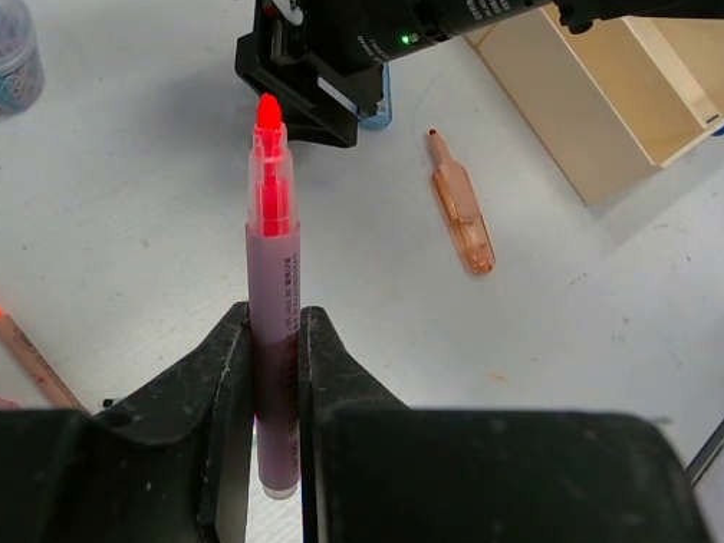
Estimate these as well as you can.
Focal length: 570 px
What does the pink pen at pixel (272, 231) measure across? 1.0 cm
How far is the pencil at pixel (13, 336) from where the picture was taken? 31.0 cm
